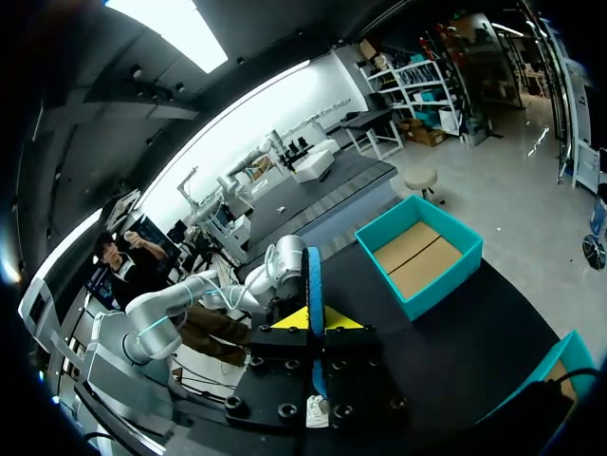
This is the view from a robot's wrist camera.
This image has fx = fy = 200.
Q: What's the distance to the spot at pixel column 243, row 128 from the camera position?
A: Looks like 391.3 cm.
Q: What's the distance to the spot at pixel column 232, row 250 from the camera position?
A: Looks like 217.4 cm.
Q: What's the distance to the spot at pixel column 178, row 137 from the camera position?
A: Looks like 348.6 cm.
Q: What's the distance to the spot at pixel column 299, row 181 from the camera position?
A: Looks like 206.9 cm.
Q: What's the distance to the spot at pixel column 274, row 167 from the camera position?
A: Looks like 429.2 cm.
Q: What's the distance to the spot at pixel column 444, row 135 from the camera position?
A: Looks like 265.4 cm.
